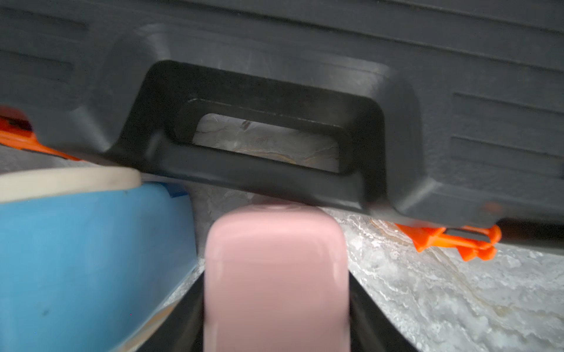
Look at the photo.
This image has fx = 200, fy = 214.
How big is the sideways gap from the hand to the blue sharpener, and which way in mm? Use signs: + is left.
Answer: 65
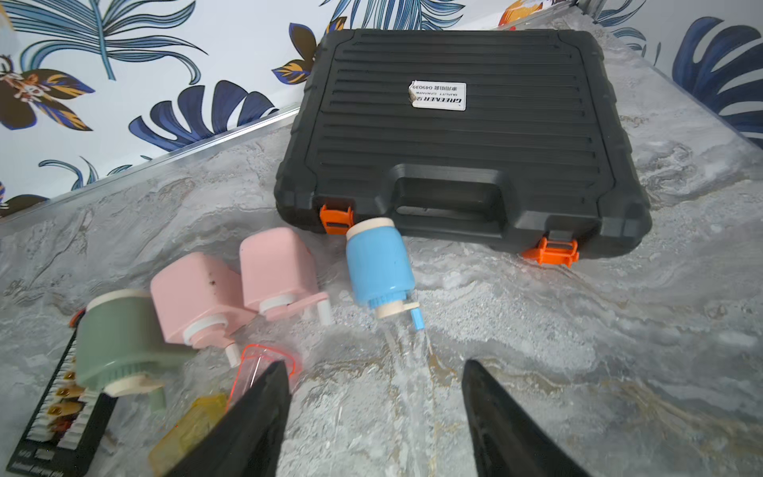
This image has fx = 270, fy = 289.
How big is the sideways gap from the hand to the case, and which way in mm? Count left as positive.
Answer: -83
